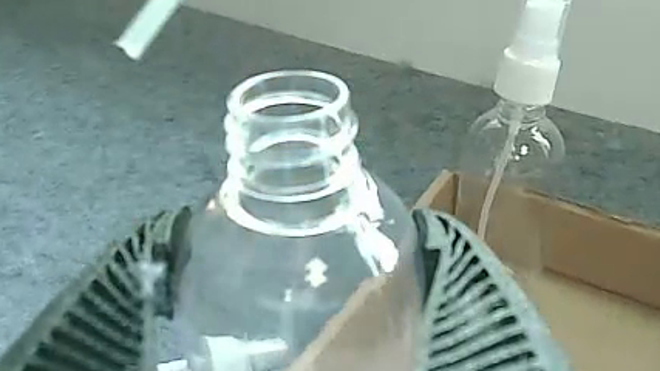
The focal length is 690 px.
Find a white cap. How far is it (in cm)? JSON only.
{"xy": [529, 64], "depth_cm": 26.6}
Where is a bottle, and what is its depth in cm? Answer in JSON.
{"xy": [299, 229], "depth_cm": 10.1}
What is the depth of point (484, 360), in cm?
8.7
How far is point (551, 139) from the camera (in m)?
0.28
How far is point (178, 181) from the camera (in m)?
0.41
